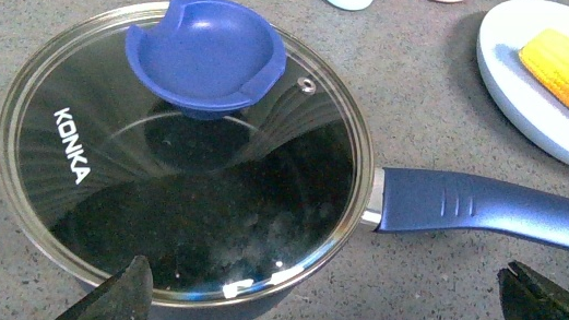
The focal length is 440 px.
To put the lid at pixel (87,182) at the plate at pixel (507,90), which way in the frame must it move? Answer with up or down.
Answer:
up
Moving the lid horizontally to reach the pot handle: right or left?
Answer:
right
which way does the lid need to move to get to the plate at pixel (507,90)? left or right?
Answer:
right
